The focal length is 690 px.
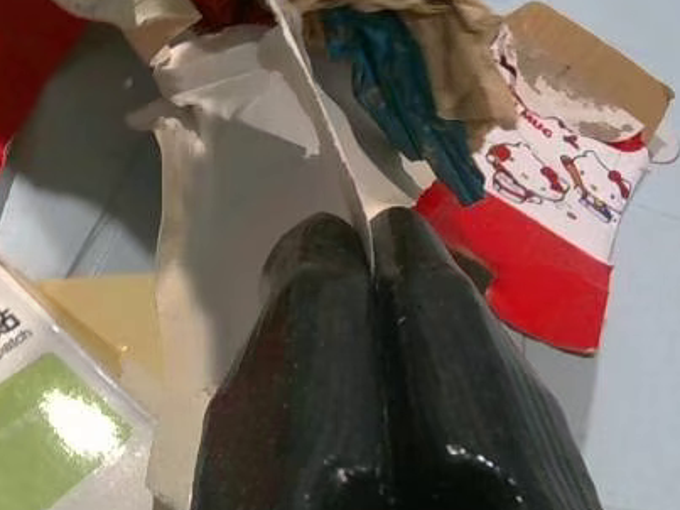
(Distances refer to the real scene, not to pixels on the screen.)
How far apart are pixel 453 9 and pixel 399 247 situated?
0.08m

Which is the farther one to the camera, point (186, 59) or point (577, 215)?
point (577, 215)

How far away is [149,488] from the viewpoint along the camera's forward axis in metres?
0.11

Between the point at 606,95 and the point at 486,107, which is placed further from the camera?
the point at 606,95

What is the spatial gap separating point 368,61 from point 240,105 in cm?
2.9

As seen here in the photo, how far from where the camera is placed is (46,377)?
0.11 meters

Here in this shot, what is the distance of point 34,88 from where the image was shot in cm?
15.2

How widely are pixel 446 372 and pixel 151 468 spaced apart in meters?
0.06

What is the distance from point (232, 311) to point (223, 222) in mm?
21

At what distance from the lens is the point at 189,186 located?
14.9 centimetres

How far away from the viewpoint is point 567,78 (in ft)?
0.80

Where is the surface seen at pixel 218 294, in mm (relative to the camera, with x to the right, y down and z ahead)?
(-24, 8, 136)

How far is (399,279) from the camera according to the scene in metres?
0.08

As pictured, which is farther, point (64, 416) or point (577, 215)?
point (577, 215)

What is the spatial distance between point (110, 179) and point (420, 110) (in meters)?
0.07

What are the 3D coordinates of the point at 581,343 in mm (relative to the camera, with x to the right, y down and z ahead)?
(61, 22, 179)

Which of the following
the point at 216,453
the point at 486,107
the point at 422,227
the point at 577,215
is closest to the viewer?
the point at 216,453

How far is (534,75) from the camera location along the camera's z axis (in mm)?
238

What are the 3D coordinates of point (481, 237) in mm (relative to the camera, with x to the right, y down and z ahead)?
(36, -5, 179)

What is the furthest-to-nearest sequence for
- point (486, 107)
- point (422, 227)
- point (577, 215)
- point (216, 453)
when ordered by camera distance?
point (577, 215) > point (486, 107) > point (422, 227) > point (216, 453)

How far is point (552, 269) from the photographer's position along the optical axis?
0.603ft

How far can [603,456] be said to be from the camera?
0.17m

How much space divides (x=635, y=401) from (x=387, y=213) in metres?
0.12
